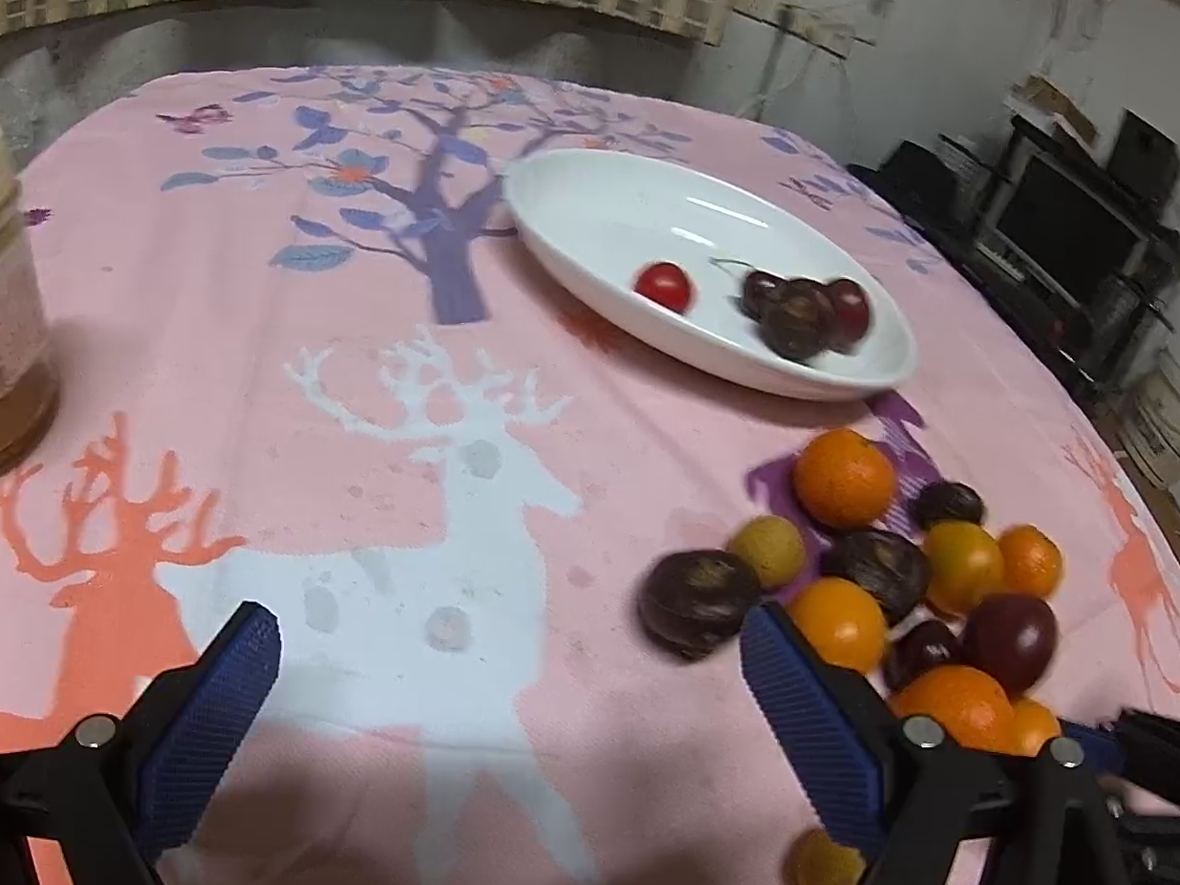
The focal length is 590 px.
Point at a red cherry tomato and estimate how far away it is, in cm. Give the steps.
Location: (662, 283)
Opposite edges: (640, 271), (693, 297)
Size in pixels = √((693 - 640)² + (297 - 271)²) = 59 px
True size ≈ 2.7 cm
Depth = focal length · true size / size in pixels = 590 · 2.7 / 59 = 27.0 cm
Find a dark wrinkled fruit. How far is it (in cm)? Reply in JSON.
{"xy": [695, 597], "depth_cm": 15.5}
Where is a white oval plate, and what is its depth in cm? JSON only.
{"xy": [593, 214], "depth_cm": 35.1}
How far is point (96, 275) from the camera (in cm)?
23.4
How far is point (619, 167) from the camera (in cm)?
38.0
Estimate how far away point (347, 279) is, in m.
0.265
